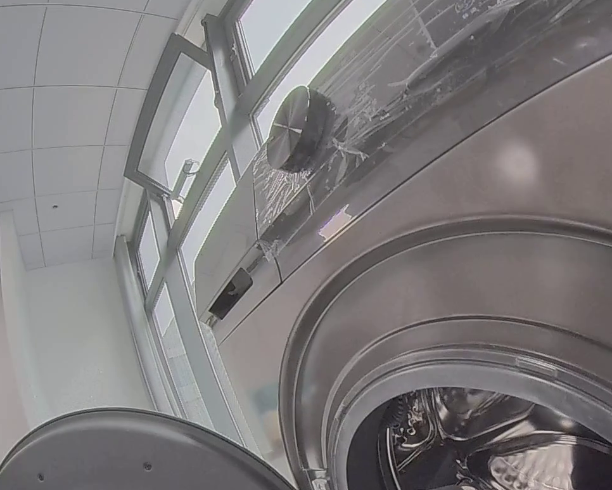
the spot at pixel (140, 220) further from lens than the spot at pixel (315, 284)
A: No B: Yes
B

how about the spot at pixel (551, 129), is it farther than 0.054 metres from the camera
A: No B: Yes
B

Can you tell how far the spot at pixel (184, 425) is from the camera?
A: 0.309 metres B: 0.567 metres
A

If you measured from the camera, would the spot at pixel (420, 171) or the spot at pixel (182, 187) be closer?
A: the spot at pixel (420, 171) B: the spot at pixel (182, 187)
A

Could you estimate how far the spot at pixel (232, 138) is from the camera?
A: 3.074 metres B: 0.582 metres C: 1.765 metres D: 1.014 metres
C

distance the spot at pixel (315, 284) and the spot at pixel (232, 138)
A: 0.977 metres B: 1.673 metres
B

